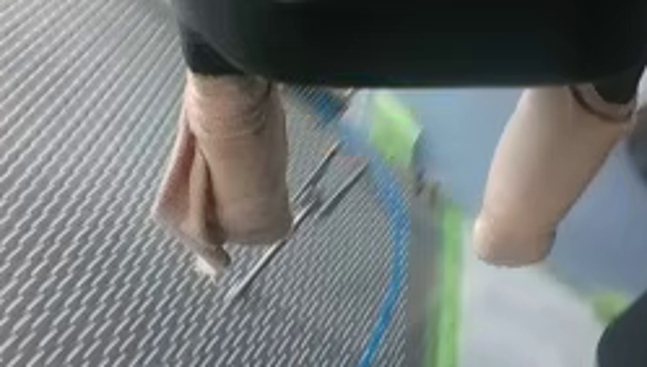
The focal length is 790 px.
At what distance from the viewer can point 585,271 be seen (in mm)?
1169

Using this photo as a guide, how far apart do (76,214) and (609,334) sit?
739mm

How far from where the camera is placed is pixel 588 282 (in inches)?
45.60

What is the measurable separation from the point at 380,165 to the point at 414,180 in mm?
57

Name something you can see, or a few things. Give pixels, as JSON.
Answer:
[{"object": "cable", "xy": [396, 279]}]

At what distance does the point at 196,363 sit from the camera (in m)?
0.608

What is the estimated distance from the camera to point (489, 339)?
0.885m

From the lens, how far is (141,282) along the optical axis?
0.627m

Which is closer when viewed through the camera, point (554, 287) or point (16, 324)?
point (16, 324)

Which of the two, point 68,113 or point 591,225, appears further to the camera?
point 591,225

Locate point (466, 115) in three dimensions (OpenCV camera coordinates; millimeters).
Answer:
(232, -110, 1273)

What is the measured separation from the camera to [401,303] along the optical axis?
0.823m

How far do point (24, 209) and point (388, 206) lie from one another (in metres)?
0.454

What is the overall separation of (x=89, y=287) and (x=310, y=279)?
0.745 ft

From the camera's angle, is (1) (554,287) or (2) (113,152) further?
(1) (554,287)

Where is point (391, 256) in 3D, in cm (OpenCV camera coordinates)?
(7.5, 8.0, 87.3)

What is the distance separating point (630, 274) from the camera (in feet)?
4.053

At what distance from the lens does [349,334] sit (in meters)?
0.736
